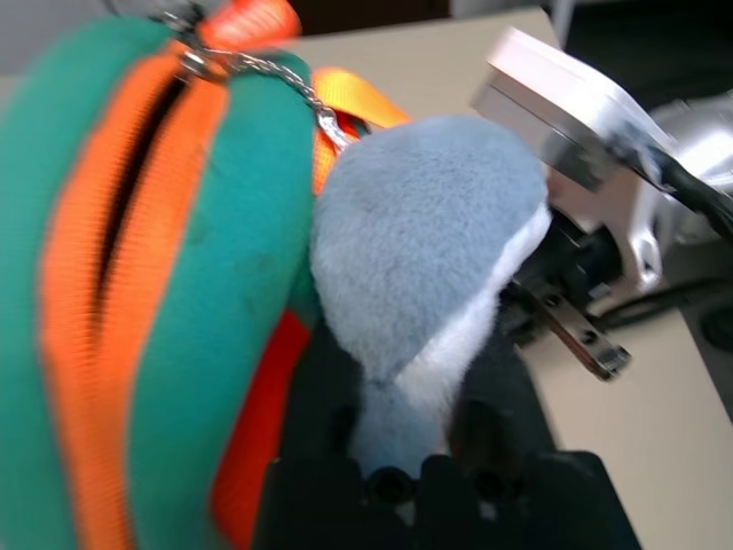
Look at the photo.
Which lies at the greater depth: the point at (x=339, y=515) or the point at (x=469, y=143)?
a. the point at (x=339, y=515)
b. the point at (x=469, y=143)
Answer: b
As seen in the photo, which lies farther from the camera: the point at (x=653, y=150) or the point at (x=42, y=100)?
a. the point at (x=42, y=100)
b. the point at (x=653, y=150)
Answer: b
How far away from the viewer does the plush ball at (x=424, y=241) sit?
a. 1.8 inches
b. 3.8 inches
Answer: b
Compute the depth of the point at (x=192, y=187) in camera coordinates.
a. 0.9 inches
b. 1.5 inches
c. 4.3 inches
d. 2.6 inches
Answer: c
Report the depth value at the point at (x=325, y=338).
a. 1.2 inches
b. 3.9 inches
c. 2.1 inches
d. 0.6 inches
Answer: b
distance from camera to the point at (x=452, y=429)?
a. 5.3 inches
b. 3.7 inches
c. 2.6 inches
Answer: b
